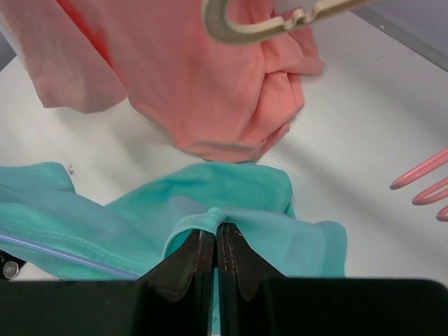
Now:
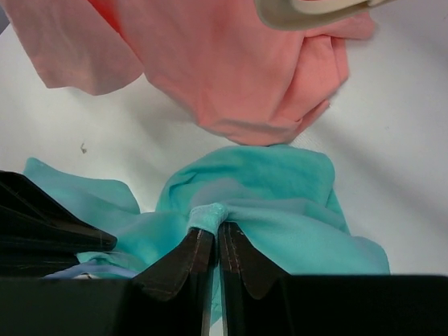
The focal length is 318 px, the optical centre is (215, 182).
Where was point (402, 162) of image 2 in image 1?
[353, 175]
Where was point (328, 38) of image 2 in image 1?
[285, 73]
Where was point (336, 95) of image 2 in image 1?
[294, 120]
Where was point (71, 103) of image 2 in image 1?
[61, 129]
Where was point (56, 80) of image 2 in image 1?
[53, 100]
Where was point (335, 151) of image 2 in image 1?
[296, 167]
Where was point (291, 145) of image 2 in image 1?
[257, 163]
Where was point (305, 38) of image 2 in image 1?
[266, 73]
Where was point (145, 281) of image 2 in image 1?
on the gripper
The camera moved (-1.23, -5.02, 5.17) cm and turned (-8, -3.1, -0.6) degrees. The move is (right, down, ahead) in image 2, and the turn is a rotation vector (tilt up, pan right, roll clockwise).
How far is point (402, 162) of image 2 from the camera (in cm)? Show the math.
In image 1: (353, 175)
Lens distortion: small
Corrected for the turn = (353, 175) rotated by (8, 3.1, 0.6) degrees = (376, 131)
Parallax in y = 131 − 162 = -31 px
Pixels from centre = 131 − 182 = -51 px
Depth = (focal length × move down − pixels from centre × move ahead) / parallax = (318 × (-5.02) − (-51) × 5.17) / (-31) = (-1596.36 − (-263.67)) / (-31) = -1332.69 / (-31) = 43.0 cm
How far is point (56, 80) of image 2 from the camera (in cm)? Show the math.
In image 1: (53, 100)
Lens distortion: small
Corrected for the turn = (53, 100) rotated by (8, 3.1, 0.6) degrees = (68, 52)
Parallax in y = 52 − 80 = -28 px
Pixels from centre = 52 − 182 = -130 px
Depth = (focal length × move down − pixels from centre × move ahead) / parallax = (318 × (-5.02) − (-130) × 5.17) / (-28) = (-1596.36 − (-672.1)) / (-28) = -924.26 / (-28) = 33.0 cm
